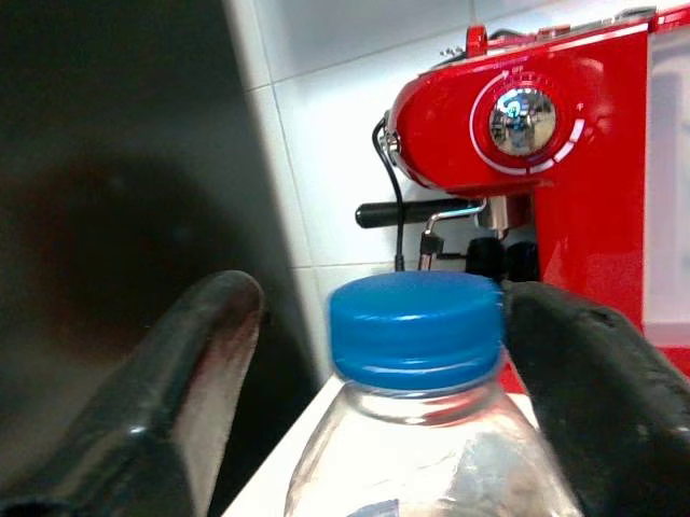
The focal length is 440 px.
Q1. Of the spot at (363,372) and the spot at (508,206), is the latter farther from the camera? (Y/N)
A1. Y.

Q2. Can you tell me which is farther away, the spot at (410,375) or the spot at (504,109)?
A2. The spot at (504,109).

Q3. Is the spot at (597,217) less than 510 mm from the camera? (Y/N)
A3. Y.

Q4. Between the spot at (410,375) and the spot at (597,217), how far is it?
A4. About 275 mm.

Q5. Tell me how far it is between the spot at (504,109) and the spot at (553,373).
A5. About 254 mm.

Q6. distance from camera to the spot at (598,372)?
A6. About 66 mm.

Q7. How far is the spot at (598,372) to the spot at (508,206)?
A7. About 348 mm.

